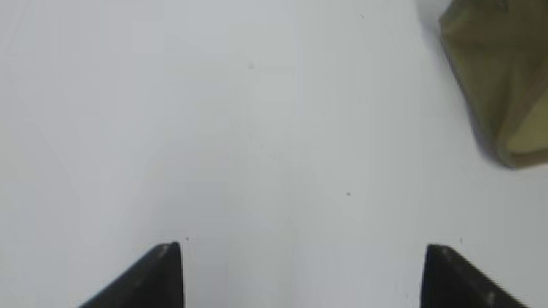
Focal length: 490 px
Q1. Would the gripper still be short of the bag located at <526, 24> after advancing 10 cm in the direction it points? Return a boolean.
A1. True

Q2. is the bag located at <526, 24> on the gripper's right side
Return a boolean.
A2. True

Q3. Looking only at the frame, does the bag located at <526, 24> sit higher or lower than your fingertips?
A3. Higher

